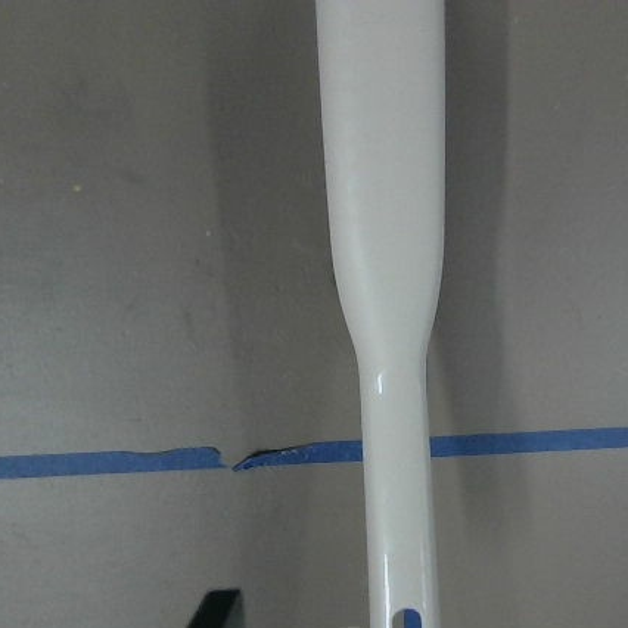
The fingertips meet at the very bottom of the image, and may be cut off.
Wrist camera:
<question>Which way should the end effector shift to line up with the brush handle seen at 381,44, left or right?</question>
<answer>Left</answer>
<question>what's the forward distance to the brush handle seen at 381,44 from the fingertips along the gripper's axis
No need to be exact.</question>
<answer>7 cm</answer>
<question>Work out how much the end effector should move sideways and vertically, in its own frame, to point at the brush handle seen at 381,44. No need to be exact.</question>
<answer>Left: 2 cm, then up: 15 cm</answer>
